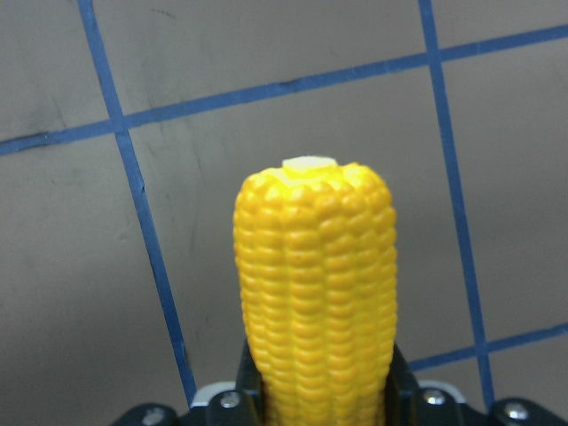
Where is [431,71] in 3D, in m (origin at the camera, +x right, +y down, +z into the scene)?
(0.109, -0.107, 0.312)

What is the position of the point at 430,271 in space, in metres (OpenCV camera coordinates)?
(0.115, 0.047, 0.330)

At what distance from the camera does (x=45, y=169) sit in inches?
11.93

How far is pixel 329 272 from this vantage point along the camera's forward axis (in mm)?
115

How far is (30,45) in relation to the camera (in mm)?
293

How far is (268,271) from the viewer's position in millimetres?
118

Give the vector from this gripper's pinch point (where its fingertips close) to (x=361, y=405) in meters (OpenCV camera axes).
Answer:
(0.012, 0.003, -0.030)

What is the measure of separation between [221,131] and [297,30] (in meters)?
0.093

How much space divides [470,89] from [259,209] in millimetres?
267

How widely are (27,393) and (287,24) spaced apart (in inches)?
13.70

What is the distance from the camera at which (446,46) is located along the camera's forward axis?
1.020 feet

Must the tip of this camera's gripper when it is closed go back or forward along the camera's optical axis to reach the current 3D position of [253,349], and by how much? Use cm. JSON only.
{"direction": "back", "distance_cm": 2.7}

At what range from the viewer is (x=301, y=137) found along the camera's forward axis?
12.27 inches

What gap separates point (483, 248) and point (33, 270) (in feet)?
1.152

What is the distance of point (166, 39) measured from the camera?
0.298m

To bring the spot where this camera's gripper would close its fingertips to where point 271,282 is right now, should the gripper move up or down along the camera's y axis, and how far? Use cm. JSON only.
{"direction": "up", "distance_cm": 3.8}

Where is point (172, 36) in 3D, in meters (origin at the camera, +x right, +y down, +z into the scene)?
(-0.084, -0.127, 0.298)

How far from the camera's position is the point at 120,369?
32.3 centimetres

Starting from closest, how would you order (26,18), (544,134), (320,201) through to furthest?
(320,201)
(26,18)
(544,134)

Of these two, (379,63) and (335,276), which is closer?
(335,276)

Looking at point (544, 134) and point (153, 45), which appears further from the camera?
point (544, 134)

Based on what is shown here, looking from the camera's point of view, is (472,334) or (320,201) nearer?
(320,201)

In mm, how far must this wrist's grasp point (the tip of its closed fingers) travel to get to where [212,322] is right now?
180

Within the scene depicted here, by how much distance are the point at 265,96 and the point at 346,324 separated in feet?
0.734

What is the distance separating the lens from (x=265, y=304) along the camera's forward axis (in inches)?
4.82

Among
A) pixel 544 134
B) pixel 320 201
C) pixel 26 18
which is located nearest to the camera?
pixel 320 201

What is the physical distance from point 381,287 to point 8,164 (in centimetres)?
29.9
